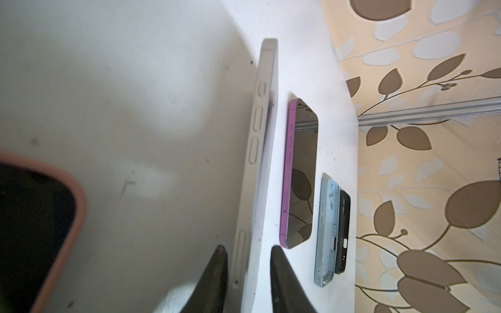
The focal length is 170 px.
Determine whether the light blue phone case located at 321,262 or the pink phone case located at 291,121 is closer to the gripper's fingertip. Reply in plain English.
Among the light blue phone case located at 321,262 and the pink phone case located at 291,121, the end effector's fingertips are closer to the pink phone case.
